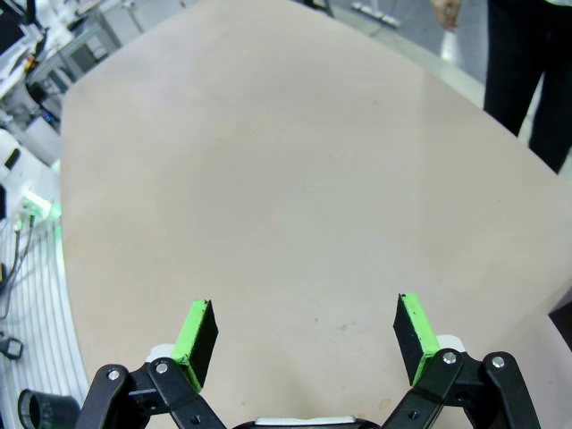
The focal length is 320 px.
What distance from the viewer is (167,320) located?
32.5cm

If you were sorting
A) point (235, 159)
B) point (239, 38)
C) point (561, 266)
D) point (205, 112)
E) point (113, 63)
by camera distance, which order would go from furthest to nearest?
point (113, 63)
point (239, 38)
point (205, 112)
point (235, 159)
point (561, 266)

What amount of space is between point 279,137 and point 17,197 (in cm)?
69.1

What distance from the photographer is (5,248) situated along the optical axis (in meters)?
0.689

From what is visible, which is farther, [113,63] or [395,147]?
[113,63]

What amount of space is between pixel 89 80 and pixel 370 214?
796 millimetres

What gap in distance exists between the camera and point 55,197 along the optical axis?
0.689m

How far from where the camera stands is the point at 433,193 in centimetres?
32.0

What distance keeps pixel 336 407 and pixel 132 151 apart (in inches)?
18.22

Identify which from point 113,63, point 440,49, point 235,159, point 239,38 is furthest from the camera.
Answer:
point 440,49

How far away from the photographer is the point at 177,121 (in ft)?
1.585

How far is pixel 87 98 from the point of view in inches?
25.33

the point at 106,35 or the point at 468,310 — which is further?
the point at 106,35

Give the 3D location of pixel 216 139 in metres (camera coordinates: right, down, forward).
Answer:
(-0.097, -0.114, 0.437)

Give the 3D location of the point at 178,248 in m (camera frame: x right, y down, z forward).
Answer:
(-0.126, 0.032, 0.366)

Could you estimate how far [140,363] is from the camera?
306mm

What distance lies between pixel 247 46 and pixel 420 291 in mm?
518

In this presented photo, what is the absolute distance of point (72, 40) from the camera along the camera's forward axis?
1.473 metres

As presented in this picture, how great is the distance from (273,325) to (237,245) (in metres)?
0.098

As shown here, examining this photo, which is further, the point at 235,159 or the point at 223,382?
the point at 235,159

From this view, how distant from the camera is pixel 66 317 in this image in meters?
0.531

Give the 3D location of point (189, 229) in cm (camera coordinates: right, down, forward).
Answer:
(-11.4, 0.9, 37.5)

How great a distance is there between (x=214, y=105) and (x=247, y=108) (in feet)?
0.209
